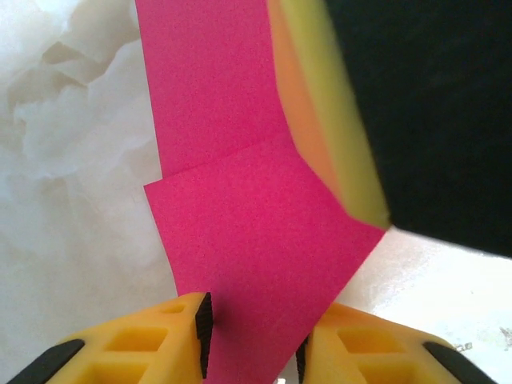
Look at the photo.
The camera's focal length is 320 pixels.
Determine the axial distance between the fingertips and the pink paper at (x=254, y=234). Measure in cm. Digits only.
0.7
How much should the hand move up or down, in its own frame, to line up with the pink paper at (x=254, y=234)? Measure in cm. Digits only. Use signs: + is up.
2.2
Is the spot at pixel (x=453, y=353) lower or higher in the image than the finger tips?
lower
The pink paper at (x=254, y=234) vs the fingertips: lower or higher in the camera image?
higher
